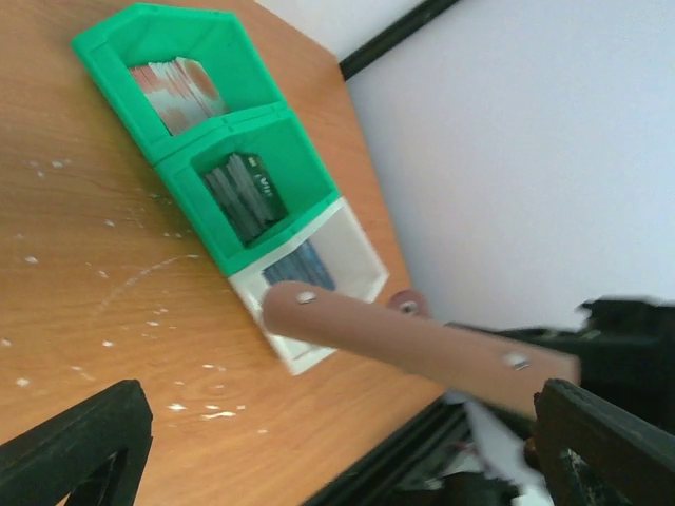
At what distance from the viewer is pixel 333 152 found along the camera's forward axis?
70.7cm

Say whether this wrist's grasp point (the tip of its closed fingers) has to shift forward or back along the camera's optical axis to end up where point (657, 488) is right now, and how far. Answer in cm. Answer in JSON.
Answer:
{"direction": "back", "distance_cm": 3.5}

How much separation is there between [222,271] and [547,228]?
0.547 meters

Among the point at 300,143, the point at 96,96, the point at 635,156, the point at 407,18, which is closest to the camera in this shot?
the point at 96,96

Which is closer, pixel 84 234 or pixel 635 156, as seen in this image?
pixel 84 234

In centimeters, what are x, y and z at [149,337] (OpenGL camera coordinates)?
(-15.3, -6.9, -33.9)

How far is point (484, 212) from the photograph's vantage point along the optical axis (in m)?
0.738

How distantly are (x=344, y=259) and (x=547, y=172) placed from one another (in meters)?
0.398

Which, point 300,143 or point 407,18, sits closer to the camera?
point 300,143

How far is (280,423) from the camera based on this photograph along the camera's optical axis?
1.362 feet

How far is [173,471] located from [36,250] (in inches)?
7.70

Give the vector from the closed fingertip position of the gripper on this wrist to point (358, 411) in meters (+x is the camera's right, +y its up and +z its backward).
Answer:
(0.029, -0.163, -0.423)

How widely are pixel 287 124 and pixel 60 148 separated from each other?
235 mm

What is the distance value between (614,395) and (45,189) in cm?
38.1

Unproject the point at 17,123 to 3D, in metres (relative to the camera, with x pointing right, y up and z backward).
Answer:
(-0.245, 0.101, -0.315)

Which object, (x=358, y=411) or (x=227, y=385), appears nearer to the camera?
(x=227, y=385)

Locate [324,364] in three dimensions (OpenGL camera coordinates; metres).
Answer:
(-0.012, -0.133, -0.500)

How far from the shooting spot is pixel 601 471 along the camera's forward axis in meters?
0.071

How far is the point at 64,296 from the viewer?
0.299 metres

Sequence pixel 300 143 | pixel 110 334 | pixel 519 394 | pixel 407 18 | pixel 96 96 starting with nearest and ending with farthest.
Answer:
pixel 519 394
pixel 110 334
pixel 96 96
pixel 300 143
pixel 407 18

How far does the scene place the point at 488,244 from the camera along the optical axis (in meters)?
0.732

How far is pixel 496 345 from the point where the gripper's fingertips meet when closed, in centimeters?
7.6

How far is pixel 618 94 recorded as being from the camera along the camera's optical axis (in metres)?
0.625

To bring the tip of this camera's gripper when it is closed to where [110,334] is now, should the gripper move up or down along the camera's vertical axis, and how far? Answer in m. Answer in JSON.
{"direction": "down", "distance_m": 0.027}

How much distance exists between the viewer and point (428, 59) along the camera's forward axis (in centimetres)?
79.9

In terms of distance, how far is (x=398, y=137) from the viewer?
2.735 ft

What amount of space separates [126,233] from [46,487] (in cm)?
32.5
